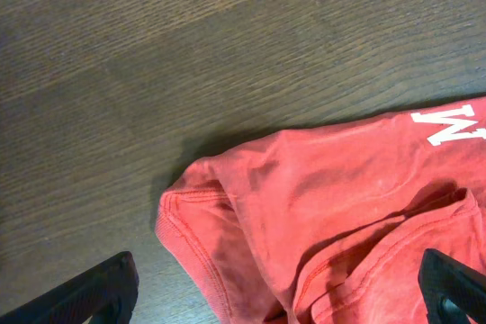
**What is the Euclidean distance from the gripper fingertips to the white printed letter?**
About 16.3 cm

**Should the TCP slide left or right to align with the fabric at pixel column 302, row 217?**
Right

**camera to the fabric distance pls**
About 20.5 cm

